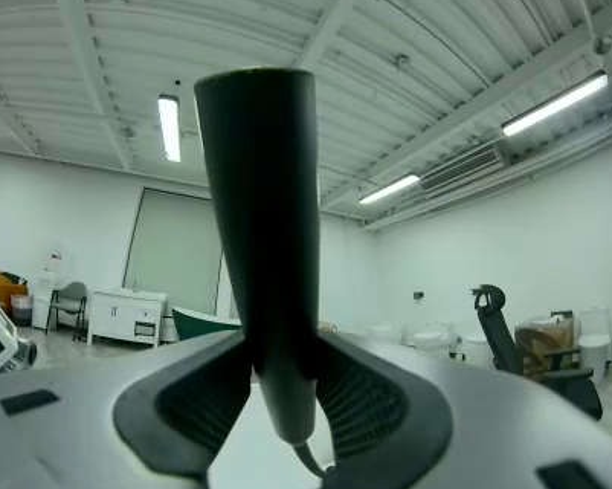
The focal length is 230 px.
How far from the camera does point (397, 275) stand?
4.563 meters

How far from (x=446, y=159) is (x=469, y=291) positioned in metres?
2.003

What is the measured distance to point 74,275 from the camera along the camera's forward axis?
252.1 centimetres

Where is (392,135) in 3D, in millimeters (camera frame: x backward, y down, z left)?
(-2606, -1329, -1111)

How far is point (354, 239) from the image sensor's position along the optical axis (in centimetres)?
499.6

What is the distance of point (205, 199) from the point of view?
146.71 inches

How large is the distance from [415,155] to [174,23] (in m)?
2.904

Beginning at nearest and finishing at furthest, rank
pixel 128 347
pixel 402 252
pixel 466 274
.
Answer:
pixel 128 347 → pixel 466 274 → pixel 402 252

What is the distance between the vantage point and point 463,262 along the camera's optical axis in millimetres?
3370

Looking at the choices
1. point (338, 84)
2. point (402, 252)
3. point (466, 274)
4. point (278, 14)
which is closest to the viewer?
point (278, 14)

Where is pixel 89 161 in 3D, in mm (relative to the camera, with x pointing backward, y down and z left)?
(-2681, -1278, 3559)

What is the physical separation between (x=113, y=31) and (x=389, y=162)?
11.222ft

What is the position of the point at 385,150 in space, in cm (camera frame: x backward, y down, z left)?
(-293.3, -125.8, -111.0)

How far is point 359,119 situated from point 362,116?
59 millimetres

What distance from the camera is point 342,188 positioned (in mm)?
3933

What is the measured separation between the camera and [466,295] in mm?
3264

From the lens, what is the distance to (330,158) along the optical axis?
317.7 cm

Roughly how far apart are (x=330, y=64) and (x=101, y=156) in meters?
3.819

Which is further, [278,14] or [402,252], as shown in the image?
[402,252]

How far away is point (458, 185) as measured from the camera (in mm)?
3131

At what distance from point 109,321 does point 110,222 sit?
1.575m

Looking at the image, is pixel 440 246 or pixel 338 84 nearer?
pixel 338 84

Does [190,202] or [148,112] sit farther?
[190,202]
